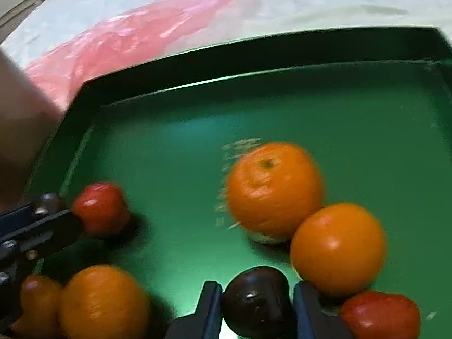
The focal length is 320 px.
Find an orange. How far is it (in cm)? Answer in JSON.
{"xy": [337, 251], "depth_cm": 11.1}
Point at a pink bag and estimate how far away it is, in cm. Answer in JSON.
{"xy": [134, 37], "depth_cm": 25.2}
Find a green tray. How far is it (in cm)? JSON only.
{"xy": [403, 133], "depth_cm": 17.7}
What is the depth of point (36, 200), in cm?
15.5
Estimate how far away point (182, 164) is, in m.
0.199
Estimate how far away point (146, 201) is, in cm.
18.8
